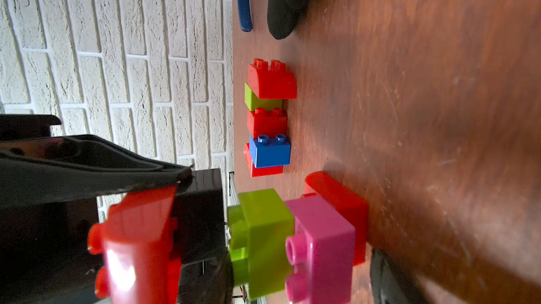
the lime green brick near (267,107) left/right of gripper: Left
lateral gap from the jaws to the blue brick near (269,150): 3.1 centimeters left
Cam-frame gripper up/down to face the lego near (321,244): Up
fingertip plane to the lime green brick near (267,107): 13.5 centimeters
sideways move to the lego near (321,244): 0.5 centimeters right
